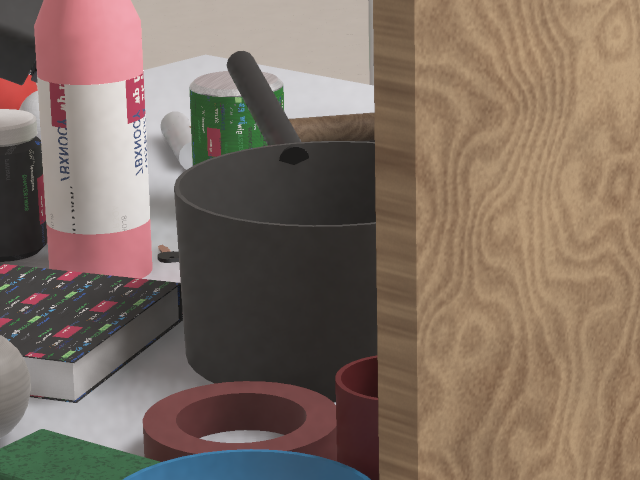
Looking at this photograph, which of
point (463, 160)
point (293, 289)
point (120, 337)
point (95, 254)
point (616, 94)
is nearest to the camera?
point (463, 160)

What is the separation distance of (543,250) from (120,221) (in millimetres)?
700

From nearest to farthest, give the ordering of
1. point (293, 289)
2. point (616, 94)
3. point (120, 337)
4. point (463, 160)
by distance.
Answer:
point (463, 160) < point (616, 94) < point (293, 289) < point (120, 337)

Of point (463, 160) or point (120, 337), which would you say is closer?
point (463, 160)

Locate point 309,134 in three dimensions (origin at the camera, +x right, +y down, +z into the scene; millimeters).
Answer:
(-9, -94, 1885)

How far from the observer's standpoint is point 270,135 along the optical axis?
1.489 m

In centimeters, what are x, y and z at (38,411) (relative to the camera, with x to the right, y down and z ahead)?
(-17.4, 10.6, 131.2)

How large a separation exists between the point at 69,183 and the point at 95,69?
87 mm

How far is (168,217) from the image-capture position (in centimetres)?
169.9

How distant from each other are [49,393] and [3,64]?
1.635 feet

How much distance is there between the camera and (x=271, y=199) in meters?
1.468

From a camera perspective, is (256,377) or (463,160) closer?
(463,160)

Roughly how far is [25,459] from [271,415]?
16.7 centimetres

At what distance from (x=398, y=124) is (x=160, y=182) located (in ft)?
3.328

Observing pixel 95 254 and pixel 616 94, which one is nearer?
pixel 616 94

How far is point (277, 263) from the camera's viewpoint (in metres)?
1.292

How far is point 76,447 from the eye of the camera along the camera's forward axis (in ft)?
3.885

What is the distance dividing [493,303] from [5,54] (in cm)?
96.8

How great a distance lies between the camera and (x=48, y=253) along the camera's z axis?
1.563 m

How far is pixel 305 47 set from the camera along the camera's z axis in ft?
19.248

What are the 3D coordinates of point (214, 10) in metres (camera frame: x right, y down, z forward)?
(-0.317, -0.690, 6.385)

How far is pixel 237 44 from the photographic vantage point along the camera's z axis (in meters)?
5.922

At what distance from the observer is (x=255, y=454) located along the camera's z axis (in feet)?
3.756
